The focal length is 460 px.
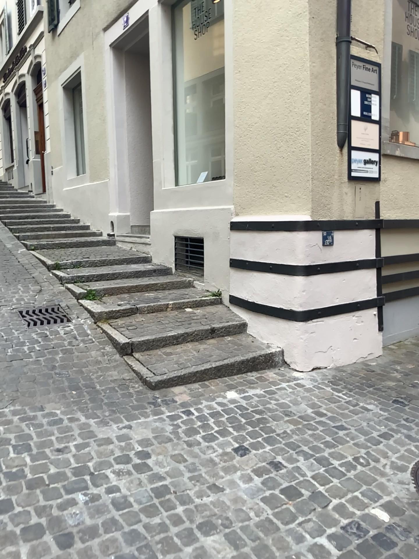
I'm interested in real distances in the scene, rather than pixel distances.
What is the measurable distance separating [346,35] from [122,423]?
3466mm

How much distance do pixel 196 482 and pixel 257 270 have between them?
2.11 m

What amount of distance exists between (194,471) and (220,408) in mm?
696

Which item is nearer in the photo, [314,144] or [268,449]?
[268,449]

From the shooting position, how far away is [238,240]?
4.23 meters

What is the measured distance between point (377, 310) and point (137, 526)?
3.10m

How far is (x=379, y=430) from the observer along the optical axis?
280 centimetres

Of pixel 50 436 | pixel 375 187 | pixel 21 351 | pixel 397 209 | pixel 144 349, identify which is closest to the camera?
pixel 50 436

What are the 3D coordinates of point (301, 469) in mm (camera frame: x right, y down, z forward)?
(475, 1006, 2379)

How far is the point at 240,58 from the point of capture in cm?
423

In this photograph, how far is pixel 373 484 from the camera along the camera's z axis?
2285 millimetres

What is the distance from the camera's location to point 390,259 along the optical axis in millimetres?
4531

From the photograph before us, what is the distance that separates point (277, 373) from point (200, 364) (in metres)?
0.60

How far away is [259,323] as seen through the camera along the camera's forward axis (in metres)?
3.97

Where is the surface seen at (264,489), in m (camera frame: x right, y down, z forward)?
(0.26, 1.03, 2.21)

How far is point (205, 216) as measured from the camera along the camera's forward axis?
4879 mm

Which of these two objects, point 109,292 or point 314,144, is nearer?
point 314,144

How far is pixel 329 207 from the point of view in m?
3.76

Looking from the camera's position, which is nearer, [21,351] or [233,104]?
[21,351]

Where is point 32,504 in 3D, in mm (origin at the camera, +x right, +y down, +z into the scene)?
(-736, 966, 1939)

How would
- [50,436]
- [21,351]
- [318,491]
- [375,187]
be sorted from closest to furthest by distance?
[318,491] < [50,436] < [21,351] < [375,187]

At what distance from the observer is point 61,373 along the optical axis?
10.4 feet

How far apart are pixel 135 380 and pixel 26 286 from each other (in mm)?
2170
